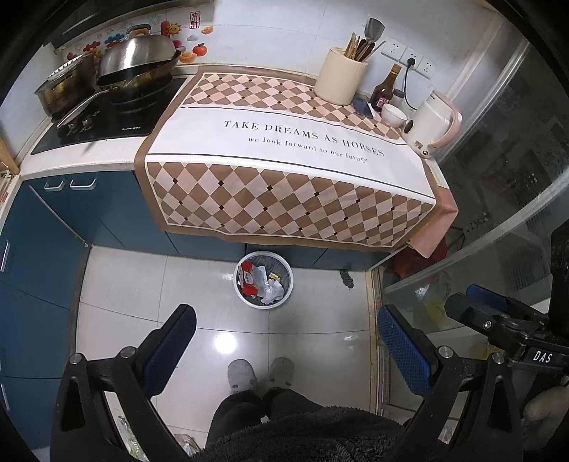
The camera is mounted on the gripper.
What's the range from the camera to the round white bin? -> Around 0.951 meters
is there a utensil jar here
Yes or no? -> Yes
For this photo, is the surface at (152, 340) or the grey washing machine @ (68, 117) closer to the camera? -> There isn't a grey washing machine in this view.
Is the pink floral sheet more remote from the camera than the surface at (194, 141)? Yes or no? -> This image doesn't seem to have a pink floral sheet in it.
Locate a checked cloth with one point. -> (292, 167)
